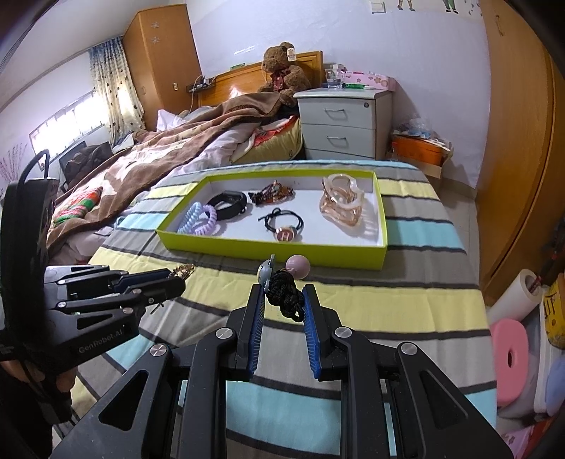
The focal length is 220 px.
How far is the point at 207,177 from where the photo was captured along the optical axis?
35.3 centimetres

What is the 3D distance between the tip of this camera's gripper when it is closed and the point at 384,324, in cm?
9.4

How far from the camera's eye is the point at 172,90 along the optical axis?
1596mm

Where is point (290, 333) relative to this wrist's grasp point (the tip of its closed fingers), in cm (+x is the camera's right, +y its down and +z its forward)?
(0.7, 4.2, 3.6)

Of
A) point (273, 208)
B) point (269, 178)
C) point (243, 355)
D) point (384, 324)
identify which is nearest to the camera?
point (243, 355)

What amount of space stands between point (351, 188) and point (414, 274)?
12.4 cm

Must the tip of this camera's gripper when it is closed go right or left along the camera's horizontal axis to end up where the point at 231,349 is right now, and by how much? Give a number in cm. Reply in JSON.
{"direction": "left", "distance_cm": 2.0}

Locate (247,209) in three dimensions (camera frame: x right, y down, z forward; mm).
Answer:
(-48, -39, 304)

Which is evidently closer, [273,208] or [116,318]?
[116,318]

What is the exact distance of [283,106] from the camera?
1.02 meters

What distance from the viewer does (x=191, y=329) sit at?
179 millimetres

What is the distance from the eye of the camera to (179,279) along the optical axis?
168mm

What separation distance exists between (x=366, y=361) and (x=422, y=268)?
166mm

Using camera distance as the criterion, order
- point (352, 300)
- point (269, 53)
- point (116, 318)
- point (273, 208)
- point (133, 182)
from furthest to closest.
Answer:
point (269, 53) → point (133, 182) → point (273, 208) → point (352, 300) → point (116, 318)

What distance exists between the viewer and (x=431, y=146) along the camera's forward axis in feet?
2.75

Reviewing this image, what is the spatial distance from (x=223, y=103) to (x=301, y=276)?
1.36m

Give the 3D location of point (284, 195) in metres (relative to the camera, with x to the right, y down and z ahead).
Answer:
(0.005, -0.059, 0.305)

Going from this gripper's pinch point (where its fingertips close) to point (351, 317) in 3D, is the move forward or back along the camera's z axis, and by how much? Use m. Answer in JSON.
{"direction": "forward", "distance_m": 0.036}

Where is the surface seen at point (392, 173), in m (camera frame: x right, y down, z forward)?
(0.189, -0.109, 0.326)

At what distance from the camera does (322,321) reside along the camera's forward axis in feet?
0.28

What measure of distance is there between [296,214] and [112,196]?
0.79 meters

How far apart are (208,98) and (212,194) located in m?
2.01

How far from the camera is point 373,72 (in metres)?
0.92

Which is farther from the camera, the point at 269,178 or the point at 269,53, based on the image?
the point at 269,53

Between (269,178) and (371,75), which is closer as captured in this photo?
(269,178)

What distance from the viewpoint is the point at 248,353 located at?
0.228 feet

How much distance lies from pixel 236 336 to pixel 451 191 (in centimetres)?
149.2
